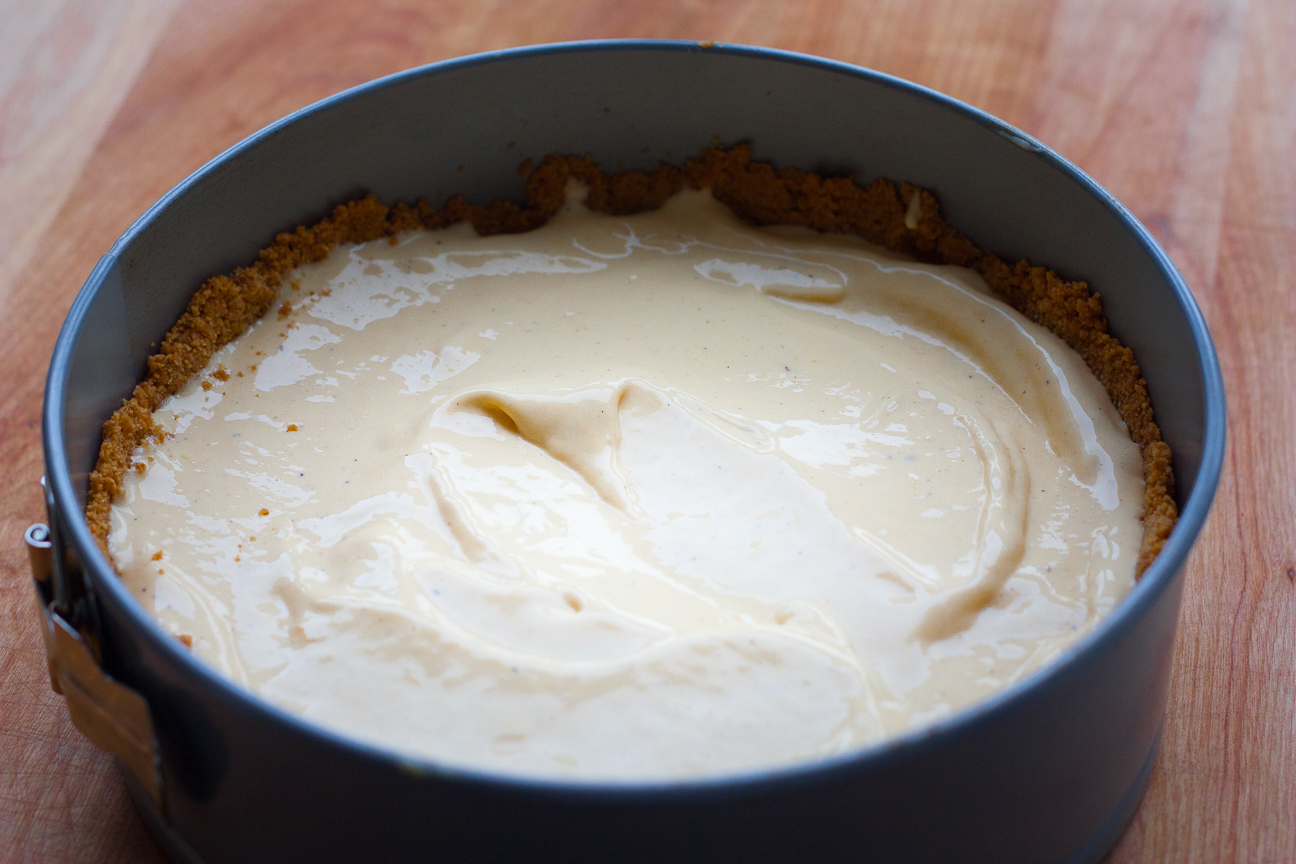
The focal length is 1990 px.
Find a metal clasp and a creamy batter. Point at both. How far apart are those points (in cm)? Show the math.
Metal clasp: at (91, 682), depth ≈ 37.2 cm
Creamy batter: at (631, 495), depth ≈ 43.8 cm
Offset in the image plane ≈ 10.6 cm
Depth offset = 43.8 − 37.2 = 6.6 cm
Total distance = √(offset in the image plane² + depth offset²) = √(10.6² + 6.6²) = 12.5 cm
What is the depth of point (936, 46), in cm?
60.4
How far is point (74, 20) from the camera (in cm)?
59.5
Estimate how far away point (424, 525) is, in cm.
42.8
